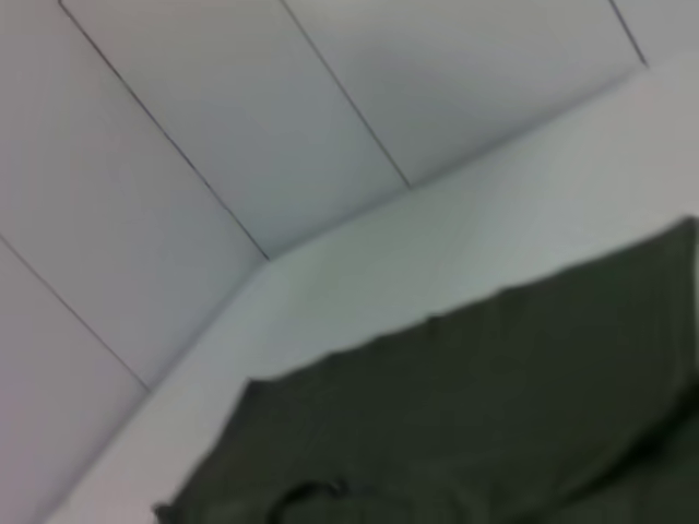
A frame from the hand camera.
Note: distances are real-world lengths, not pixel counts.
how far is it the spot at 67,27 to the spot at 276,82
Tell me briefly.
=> Approximately 41.1 centimeters.
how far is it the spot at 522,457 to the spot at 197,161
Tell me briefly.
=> Approximately 98.5 centimeters.
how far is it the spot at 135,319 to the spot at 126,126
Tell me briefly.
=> Approximately 35.8 centimeters.
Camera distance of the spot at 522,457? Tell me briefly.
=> The depth is 41.7 centimeters.
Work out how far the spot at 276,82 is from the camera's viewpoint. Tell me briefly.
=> Looks like 108.0 centimeters.
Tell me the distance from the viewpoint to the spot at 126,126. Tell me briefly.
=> I'd estimate 120.5 centimeters.
